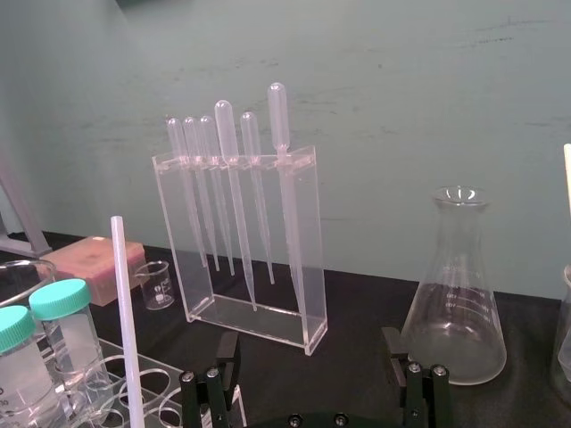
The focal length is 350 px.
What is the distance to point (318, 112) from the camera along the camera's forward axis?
2.238ft

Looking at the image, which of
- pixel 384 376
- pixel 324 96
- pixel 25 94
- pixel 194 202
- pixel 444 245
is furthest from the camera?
pixel 25 94

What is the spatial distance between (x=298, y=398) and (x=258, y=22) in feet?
2.150

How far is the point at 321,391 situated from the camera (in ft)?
0.947

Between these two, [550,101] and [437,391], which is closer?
[437,391]

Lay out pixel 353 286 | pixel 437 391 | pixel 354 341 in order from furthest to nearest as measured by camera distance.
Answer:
1. pixel 353 286
2. pixel 354 341
3. pixel 437 391

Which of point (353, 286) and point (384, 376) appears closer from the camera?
point (384, 376)

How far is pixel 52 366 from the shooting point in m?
0.243

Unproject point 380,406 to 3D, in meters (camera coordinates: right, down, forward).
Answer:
(0.071, 0.144, 0.269)

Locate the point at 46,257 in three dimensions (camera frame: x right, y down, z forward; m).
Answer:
(-0.333, 0.052, 0.479)

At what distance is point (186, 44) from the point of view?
760 millimetres

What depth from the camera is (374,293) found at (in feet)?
1.347

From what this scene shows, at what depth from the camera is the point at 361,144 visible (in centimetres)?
66.6

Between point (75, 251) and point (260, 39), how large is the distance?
503 millimetres

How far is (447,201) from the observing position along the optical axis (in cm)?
25.7

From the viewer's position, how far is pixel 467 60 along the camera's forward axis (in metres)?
0.545

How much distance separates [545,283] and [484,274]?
0.454 m

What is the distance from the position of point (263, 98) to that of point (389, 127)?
0.869 ft

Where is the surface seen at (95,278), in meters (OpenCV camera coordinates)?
(-0.241, 0.073, 0.434)

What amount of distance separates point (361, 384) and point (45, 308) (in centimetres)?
24.1

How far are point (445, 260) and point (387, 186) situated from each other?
0.420 m

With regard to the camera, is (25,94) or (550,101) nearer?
(550,101)

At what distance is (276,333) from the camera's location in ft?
1.175
